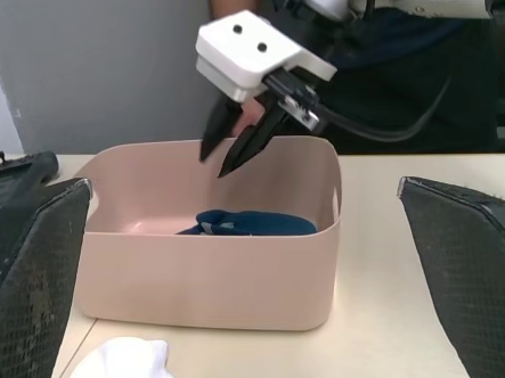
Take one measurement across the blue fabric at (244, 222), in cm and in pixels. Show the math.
True size ≈ 9.6 cm
Endpoints: (197, 222), (310, 222)
Apparent size = 310 − 197 = 113 px
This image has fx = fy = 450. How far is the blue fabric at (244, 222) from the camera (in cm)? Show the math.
Distance from the camera = focal length × true size / apparent size = 450 × 9.6 / 113 = 38.2 cm
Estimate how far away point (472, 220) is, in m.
0.07
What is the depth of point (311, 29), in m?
0.30
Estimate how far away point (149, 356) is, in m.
0.33
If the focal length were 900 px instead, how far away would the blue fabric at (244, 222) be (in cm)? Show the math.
Distance from the camera = focal length × true size / apparent size = 900 × 9.6 / 113 = 76.5 cm
